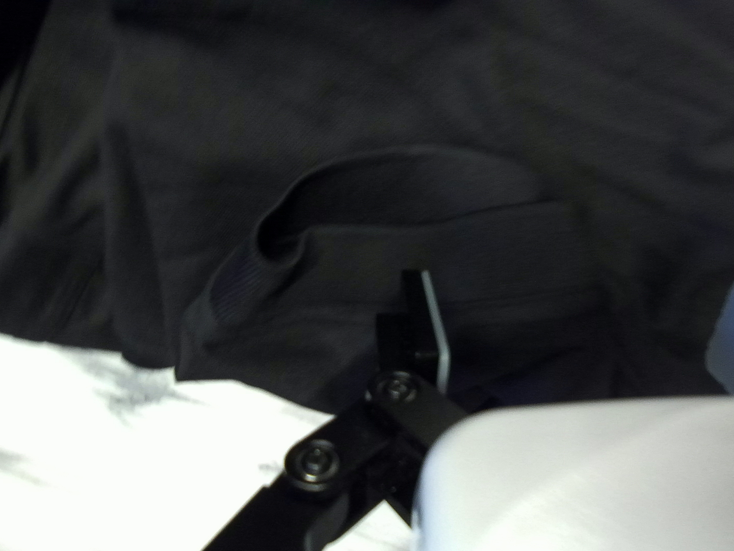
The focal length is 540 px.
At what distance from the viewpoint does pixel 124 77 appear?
0.15 m

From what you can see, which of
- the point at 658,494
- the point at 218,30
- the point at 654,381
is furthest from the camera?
the point at 654,381

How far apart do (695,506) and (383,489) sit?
5.5 centimetres

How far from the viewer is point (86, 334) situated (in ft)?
0.64

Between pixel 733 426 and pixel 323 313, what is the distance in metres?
0.12

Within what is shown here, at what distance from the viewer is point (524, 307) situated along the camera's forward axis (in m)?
0.18

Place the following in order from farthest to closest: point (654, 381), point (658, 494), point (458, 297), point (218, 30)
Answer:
point (654, 381), point (458, 297), point (218, 30), point (658, 494)

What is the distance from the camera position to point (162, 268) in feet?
0.57

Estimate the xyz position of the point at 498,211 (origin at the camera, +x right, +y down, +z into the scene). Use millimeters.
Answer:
(42, -21, 175)

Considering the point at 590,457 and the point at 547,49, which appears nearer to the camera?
the point at 590,457

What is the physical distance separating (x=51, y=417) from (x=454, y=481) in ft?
0.95

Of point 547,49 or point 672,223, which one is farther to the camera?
point 672,223

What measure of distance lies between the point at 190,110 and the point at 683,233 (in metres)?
0.17

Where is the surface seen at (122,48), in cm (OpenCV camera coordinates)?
(-7.0, -6.4, 15.1)

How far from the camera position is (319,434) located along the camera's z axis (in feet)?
0.32

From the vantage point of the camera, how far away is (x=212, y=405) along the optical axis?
0.27m

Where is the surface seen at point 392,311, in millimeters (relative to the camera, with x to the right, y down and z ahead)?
(8, 12, 178)

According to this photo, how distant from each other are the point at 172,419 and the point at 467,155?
207 millimetres

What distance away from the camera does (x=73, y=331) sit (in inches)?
7.67

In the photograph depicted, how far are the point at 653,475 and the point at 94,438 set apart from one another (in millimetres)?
302

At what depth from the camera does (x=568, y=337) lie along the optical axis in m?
0.19

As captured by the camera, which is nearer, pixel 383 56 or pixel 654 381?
pixel 383 56

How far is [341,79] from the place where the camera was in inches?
6.51
